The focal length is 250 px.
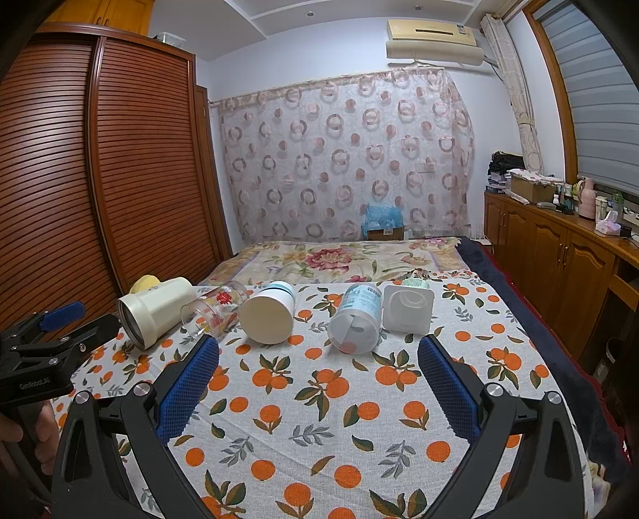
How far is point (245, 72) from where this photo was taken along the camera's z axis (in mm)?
1768

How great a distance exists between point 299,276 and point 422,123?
5.471ft

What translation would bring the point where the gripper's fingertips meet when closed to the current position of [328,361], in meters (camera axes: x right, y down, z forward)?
(0.011, 0.071, 0.142)

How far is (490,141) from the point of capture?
62.05 inches

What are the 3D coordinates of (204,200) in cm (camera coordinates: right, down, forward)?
(-67.9, -40.7, 132.2)

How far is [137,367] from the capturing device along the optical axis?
10.63 inches

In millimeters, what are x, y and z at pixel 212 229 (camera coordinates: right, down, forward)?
(-650, -239, 1400)

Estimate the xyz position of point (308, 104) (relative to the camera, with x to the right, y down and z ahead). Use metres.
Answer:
(-0.088, -1.446, 1.821)

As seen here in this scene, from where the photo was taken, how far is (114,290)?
739mm

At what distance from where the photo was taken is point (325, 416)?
0.200 meters

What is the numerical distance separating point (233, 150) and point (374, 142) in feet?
4.323

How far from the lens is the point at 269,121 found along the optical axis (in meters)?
1.935

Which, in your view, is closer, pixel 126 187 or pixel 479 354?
pixel 479 354

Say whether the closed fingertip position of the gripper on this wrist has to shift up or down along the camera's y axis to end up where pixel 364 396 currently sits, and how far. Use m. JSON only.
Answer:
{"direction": "down", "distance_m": 0.089}

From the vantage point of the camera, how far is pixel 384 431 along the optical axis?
0.573 feet

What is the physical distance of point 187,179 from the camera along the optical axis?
115.6cm

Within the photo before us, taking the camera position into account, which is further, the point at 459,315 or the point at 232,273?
the point at 232,273

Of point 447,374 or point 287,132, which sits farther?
point 287,132

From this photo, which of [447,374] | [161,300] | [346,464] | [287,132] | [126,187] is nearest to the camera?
[447,374]

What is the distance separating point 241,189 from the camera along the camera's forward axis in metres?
2.242

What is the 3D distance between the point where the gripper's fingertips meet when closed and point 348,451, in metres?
0.122

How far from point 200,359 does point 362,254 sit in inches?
50.49

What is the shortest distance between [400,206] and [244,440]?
212.7 centimetres

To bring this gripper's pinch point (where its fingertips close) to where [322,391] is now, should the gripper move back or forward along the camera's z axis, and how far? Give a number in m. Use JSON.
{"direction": "forward", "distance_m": 0.100}

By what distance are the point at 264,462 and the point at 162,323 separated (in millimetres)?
270

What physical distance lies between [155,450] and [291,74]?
249.6 centimetres

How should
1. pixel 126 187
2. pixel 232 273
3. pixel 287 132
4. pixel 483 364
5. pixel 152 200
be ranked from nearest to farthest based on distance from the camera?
pixel 483 364 → pixel 126 187 → pixel 152 200 → pixel 232 273 → pixel 287 132
